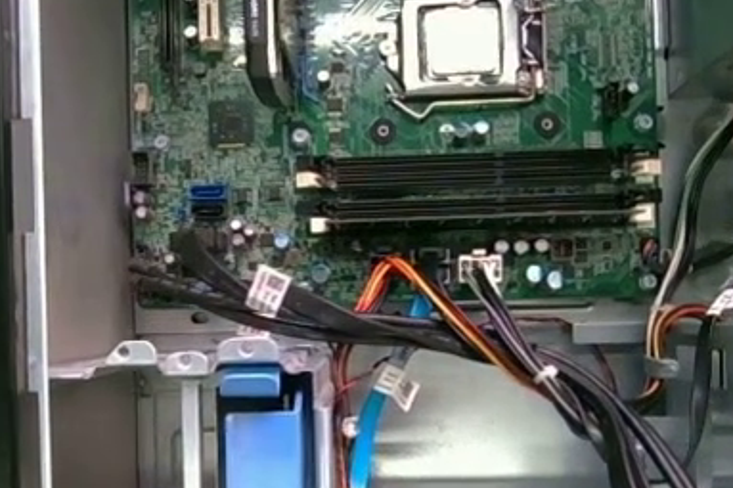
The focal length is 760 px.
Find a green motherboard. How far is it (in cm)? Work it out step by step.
Location: (393, 46)
Edges: (131, 76), (655, 76)
Span in the image = 655 - 131 = 524 px
True span ≈ 24.5 cm
Depth = focal length * true span / span in the image = 760 * 24.5 / 524 = 35.5 cm
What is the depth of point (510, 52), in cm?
34.6
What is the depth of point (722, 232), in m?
0.350
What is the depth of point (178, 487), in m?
0.376
